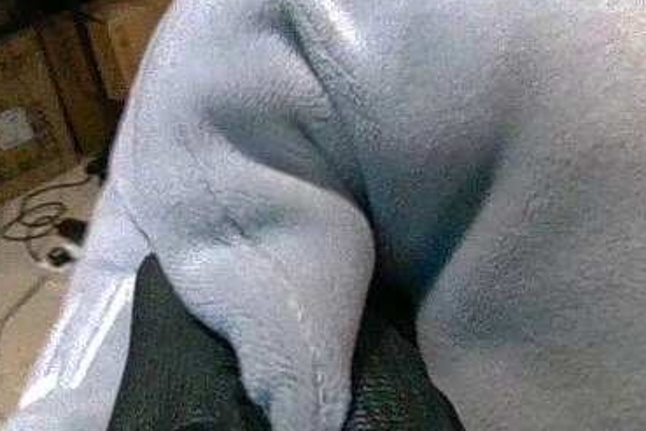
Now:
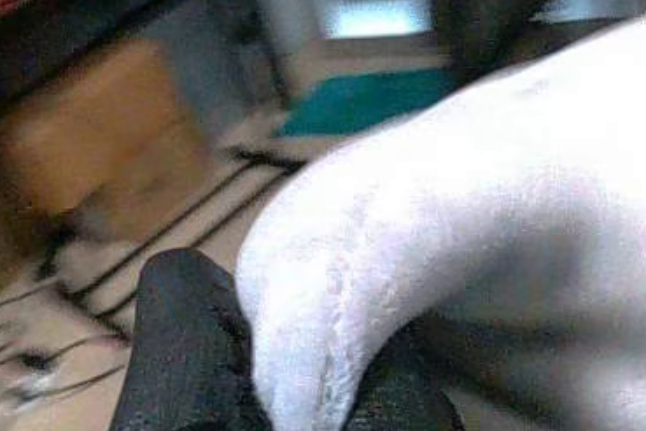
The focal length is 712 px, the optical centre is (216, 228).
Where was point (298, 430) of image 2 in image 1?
moved
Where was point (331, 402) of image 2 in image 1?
moved
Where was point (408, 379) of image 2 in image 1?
on the gripper
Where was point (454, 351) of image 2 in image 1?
on the gripper
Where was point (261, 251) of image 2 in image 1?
moved
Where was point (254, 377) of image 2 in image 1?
on the gripper
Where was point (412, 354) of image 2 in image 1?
on the gripper
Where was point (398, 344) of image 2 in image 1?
on the gripper
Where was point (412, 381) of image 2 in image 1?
on the gripper
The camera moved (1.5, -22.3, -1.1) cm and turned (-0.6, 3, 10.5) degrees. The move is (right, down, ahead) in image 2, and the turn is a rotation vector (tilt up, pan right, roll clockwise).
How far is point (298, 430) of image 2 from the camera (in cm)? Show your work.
Match in image 1: it moved, so can't triangulate
Estimated depth: about 6.2 cm
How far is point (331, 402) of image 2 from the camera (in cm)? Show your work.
Match in image 1: it moved, so can't triangulate
Estimated depth: about 6.2 cm
